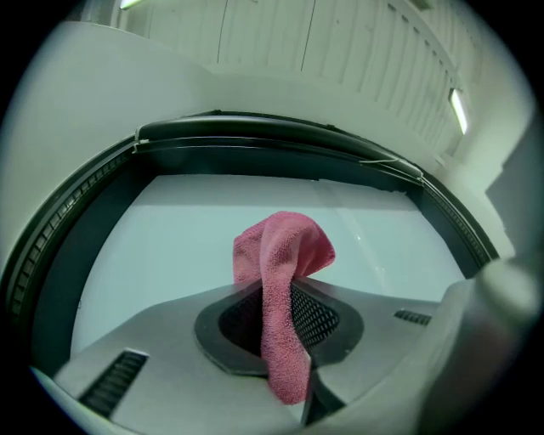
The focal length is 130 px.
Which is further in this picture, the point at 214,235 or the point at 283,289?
the point at 214,235

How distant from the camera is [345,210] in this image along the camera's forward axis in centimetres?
23.1

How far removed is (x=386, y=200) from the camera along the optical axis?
0.995 ft

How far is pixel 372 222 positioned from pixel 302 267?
0.669 feet

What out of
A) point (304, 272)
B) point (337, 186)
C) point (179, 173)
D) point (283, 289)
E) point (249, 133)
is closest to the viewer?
point (283, 289)

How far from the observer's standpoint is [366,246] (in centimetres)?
17.3

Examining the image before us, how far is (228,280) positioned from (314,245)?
93 millimetres

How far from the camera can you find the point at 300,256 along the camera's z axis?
4.33 inches

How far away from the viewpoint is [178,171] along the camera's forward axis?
0.753 ft

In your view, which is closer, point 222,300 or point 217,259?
point 222,300

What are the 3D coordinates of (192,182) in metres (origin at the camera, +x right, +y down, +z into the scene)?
(-0.162, -0.066, 0.226)

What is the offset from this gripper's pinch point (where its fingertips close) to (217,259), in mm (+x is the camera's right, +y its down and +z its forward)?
(-71, -4, 22)

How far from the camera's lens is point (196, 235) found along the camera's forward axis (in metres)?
0.15

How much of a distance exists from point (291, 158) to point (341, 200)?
5.37 inches

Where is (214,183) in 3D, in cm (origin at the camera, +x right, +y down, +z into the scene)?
(-11.5, -6.3, 23.2)

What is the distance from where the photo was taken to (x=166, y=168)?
217 millimetres

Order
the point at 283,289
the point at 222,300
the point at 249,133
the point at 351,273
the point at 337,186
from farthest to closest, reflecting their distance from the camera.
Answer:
the point at 337,186 → the point at 249,133 → the point at 351,273 → the point at 283,289 → the point at 222,300

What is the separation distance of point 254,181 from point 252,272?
189 millimetres

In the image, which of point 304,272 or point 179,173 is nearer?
point 304,272

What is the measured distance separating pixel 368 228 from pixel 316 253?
0.16 metres

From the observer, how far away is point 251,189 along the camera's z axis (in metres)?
0.23

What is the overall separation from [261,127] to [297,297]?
0.26m

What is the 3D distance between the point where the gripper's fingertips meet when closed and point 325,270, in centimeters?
6.2

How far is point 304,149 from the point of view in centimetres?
22.6

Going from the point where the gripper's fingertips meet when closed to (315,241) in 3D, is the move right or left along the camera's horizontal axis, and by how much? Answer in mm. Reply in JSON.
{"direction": "right", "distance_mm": 31}

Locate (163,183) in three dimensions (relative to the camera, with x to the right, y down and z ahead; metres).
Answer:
(-0.229, -0.067, 0.214)

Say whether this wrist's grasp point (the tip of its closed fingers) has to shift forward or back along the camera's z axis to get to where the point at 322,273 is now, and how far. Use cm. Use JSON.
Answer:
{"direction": "forward", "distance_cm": 2.7}
